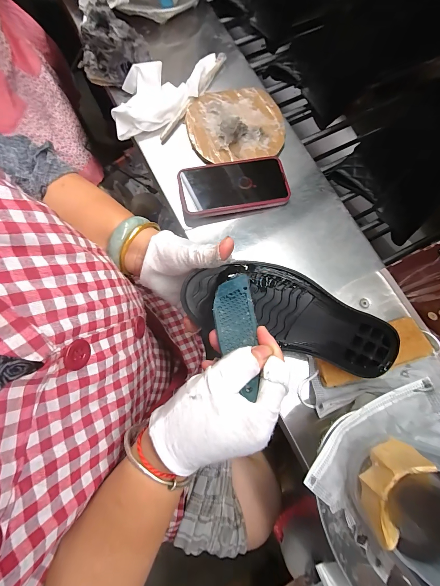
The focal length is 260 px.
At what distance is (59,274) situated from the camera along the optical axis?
19.2 centimetres

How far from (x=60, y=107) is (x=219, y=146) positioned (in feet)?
2.152

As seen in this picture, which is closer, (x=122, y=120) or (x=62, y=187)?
(x=62, y=187)

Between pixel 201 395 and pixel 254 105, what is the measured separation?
461 mm

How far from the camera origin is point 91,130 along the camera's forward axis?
1.167 meters

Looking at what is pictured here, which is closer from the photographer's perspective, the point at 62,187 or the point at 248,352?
the point at 248,352

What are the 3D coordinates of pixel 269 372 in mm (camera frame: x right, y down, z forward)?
(35, 57, 186)

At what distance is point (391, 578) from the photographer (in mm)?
265

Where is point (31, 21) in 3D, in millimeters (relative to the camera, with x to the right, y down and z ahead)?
(-529, -766, 736)

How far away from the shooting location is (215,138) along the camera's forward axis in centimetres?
41.1

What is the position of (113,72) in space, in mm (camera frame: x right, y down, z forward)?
(-172, -358, 423)

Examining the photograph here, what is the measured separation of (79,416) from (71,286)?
0.343ft

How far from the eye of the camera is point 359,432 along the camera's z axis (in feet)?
0.946

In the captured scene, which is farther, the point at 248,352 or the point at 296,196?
the point at 296,196

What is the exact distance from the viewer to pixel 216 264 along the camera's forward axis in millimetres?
229

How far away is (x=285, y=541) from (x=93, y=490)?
0.447 meters

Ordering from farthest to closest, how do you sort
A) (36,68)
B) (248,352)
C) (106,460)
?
(36,68) → (106,460) → (248,352)

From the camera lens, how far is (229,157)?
409 millimetres

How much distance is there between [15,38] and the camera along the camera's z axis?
719mm

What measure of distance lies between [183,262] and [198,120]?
30.6cm

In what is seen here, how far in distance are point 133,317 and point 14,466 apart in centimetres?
13.8

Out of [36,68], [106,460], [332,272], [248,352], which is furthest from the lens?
[36,68]

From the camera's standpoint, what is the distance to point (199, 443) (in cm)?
16.8
